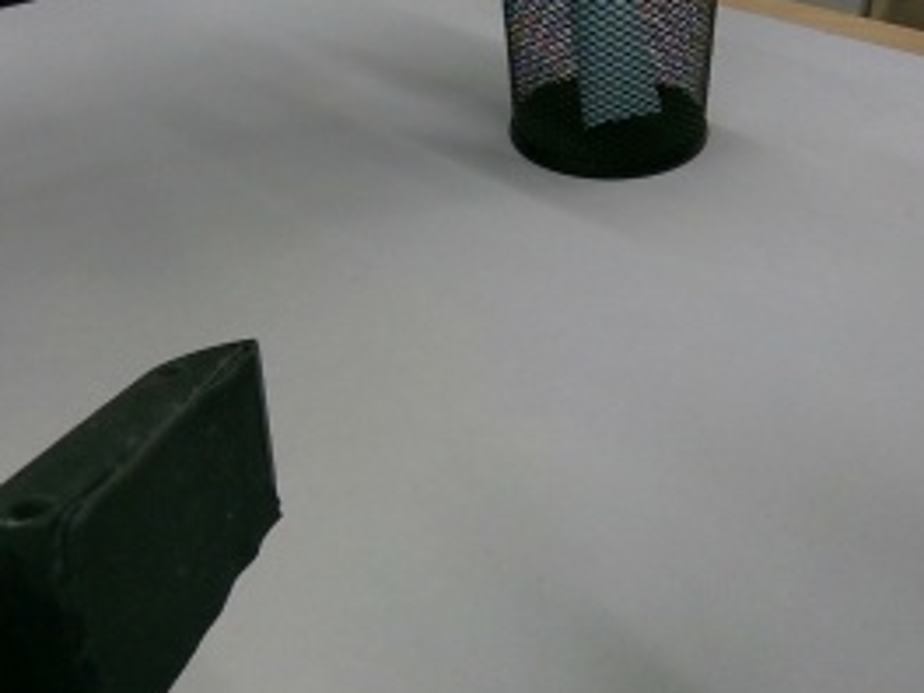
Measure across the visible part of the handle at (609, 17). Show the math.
True size ~ 2.2 cm
Endpoints: (573, 23), (639, 14)
Size in pixels = sqrt((639 - 573)**2 + (23 - 14)**2) = 67 px
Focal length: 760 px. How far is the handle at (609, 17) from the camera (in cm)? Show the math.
Depth = focal length * true size / size in pixels = 760 * 2.2 / 67 = 25.0 cm
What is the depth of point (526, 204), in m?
0.28
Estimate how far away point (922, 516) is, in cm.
17.5
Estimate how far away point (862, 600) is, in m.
0.16
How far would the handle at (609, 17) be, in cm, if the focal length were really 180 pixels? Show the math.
Depth = focal length * true size / size in pixels = 180 * 2.2 / 67 = 5.9 cm
